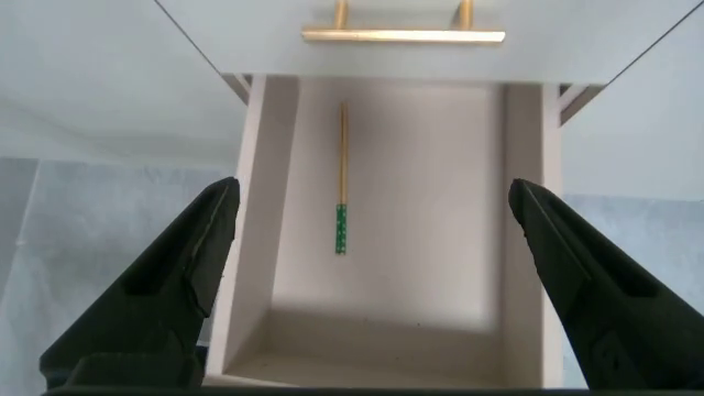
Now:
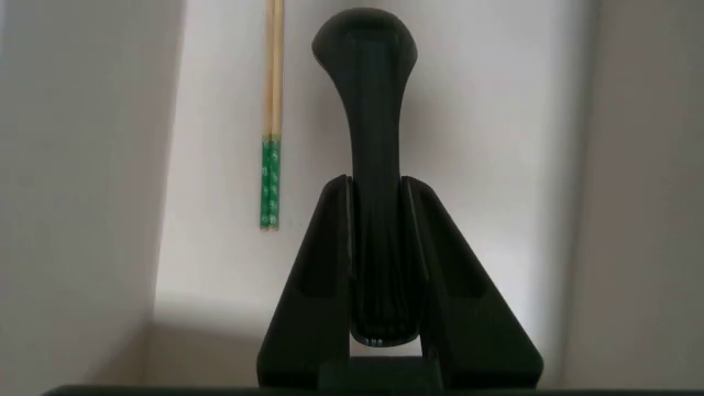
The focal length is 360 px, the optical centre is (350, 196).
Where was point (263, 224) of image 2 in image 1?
[337, 252]
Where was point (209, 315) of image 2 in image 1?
[304, 306]
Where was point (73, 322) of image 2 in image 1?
[247, 299]
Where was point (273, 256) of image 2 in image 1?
[343, 269]
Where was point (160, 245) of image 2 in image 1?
[274, 265]
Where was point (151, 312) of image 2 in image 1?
[270, 304]
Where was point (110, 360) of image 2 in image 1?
[255, 327]
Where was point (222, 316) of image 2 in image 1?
[312, 306]
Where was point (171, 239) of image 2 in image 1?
[281, 260]
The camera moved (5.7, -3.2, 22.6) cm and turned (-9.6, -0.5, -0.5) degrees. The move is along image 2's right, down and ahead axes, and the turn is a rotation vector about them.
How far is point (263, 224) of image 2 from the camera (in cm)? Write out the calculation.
Match in image 1: (337, 252)
Lens distortion: small
Corrected for the turn = (337, 252) rotated by (9.6, 0.5, 0.5) degrees = (340, 191)
Shift in x = 340 − 263 = 77 px
Pixels from centre = 340 − 350 = -10 px
Depth = (focal length × move right − pixels from centre × move ahead) ÷ shift = (360 × 5.7 − (-10) × 22.6) ÷ 77 = (2052 − (-226)) ÷ 77 = 2278 ÷ 77 = 29.6 cm
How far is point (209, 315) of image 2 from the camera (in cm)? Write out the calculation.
Match in image 1: (304, 306)
Lens distortion: small
Corrected for the turn = (304, 306) rotated by (9.6, 0.5, 0.5) degrees = (308, 242)
Shift in x = 308 − 209 = 99 px
Pixels from centre = 308 − 350 = -42 px
Depth = (focal length × move right − pixels from centre × move ahead) ÷ shift = (360 × 5.7 − (-42) × 22.6) ÷ 99 = (2052 − (-949.2)) ÷ 99 = 3001.2 ÷ 99 = 30.3 cm
